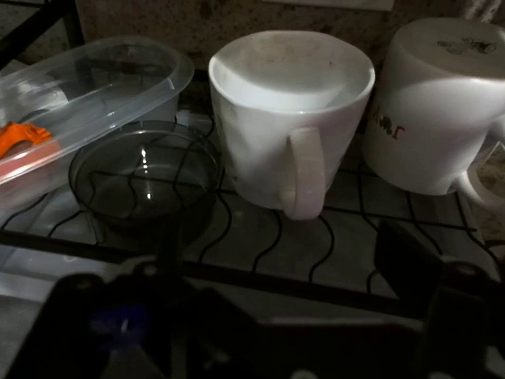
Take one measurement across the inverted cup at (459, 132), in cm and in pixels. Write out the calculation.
True span ≈ 12.7 cm
Edges: (444, 195), (487, 23)
Span in pixels = √((487 − 444)² + (195 − 23)²) = 177 px
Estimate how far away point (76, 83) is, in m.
0.418
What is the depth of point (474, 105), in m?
0.242
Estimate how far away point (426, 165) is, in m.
0.284
